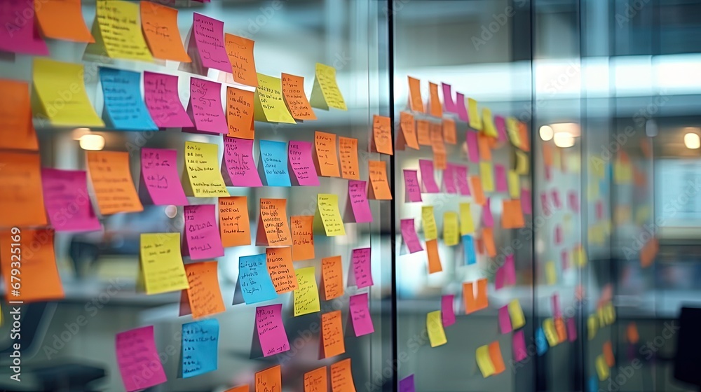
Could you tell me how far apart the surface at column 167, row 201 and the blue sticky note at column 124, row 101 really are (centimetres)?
Just about 13.2 cm.
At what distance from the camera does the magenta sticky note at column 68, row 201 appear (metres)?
Looks like 1.108 m.
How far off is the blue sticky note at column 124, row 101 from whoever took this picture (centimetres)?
116.7 cm or so.
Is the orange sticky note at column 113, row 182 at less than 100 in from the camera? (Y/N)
Y
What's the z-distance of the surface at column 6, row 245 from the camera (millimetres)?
It's about 1062 mm away.
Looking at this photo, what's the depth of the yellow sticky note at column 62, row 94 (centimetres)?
About 110.2 cm.
